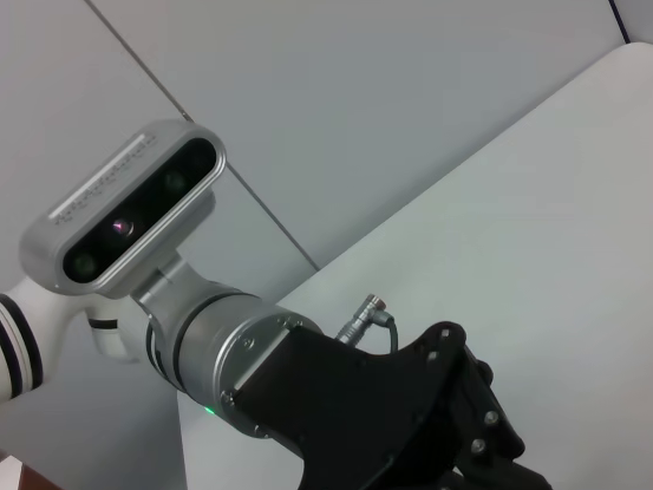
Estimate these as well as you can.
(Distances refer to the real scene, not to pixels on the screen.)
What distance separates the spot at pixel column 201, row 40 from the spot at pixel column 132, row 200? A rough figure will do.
approx. 33 centimeters

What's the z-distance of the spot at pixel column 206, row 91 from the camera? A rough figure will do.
approx. 52 centimeters

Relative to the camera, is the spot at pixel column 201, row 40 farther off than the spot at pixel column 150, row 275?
yes

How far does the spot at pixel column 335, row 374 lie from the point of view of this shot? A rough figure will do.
approx. 20 centimeters

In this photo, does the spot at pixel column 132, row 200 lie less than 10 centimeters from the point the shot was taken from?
no

